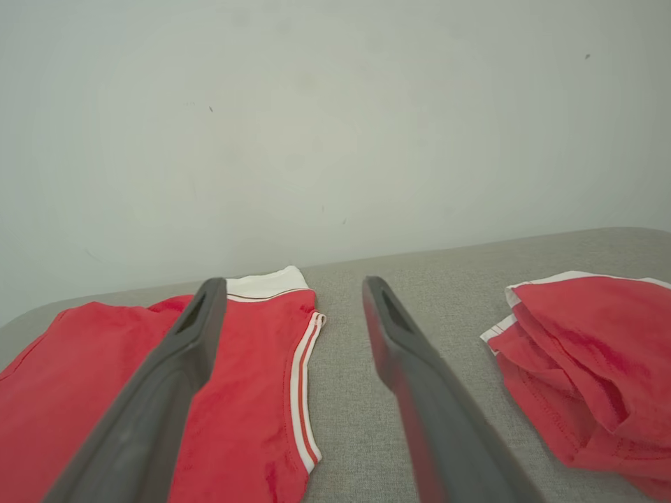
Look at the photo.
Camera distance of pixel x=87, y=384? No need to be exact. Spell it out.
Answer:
three hundred seventeen millimetres
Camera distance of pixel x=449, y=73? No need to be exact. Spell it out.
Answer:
five hundred six millimetres
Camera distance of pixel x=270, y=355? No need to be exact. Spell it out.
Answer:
three hundred twelve millimetres
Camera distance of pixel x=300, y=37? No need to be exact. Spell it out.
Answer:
four hundred ninety-four millimetres
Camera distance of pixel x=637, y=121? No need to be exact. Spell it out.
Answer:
five hundred twenty millimetres
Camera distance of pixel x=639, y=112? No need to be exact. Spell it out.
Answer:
five hundred fourteen millimetres
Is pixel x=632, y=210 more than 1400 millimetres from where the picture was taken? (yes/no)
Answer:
no
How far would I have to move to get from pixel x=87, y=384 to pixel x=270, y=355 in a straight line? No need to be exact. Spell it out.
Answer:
one hundred ninety-one millimetres
